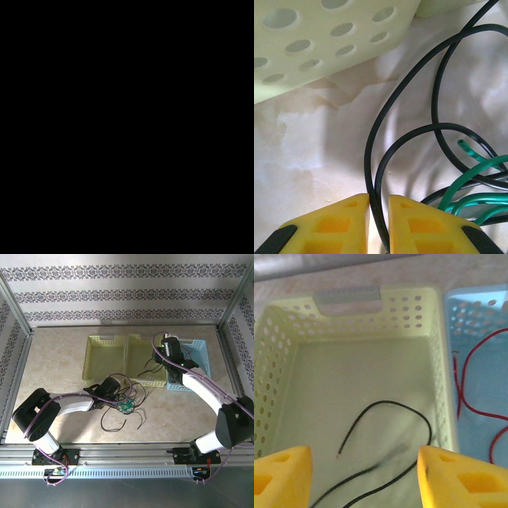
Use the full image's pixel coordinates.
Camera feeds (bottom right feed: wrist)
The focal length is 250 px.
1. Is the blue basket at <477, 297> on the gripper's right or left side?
right
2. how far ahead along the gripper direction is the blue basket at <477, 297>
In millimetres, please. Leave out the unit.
190
